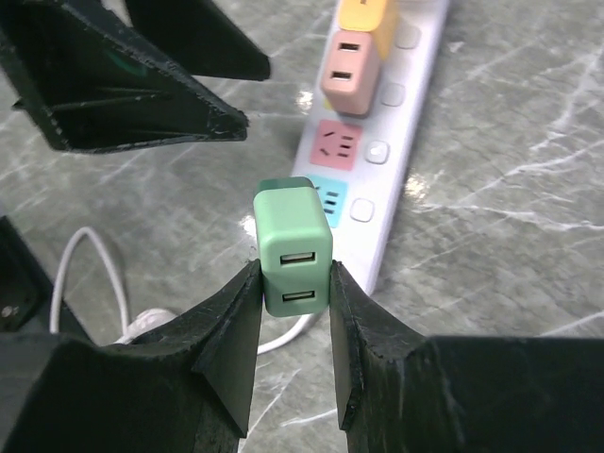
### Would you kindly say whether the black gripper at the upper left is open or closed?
It is open, with a gap between its two fingers.

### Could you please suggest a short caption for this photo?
Gripper holding a green slotted block

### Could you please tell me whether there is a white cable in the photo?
Yes, there is.

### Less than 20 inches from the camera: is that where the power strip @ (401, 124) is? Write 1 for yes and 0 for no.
1

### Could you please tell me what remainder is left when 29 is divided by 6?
The remainder is 5, since 6 times 4 is 24.

